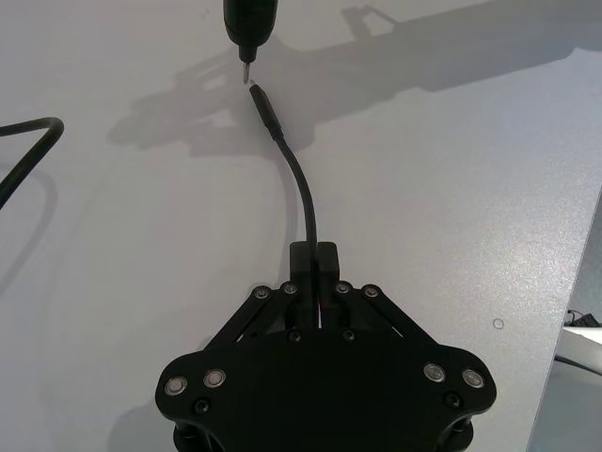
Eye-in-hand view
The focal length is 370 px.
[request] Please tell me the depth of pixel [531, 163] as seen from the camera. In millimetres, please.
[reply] 200
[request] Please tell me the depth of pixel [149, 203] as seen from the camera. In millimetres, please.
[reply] 209
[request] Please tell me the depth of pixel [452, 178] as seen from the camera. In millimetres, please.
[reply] 200
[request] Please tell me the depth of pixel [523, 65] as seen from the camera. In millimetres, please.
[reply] 227
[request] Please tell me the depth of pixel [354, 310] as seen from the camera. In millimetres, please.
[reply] 139
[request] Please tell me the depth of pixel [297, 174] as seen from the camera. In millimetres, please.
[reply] 206
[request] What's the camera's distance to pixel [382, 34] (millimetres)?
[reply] 246
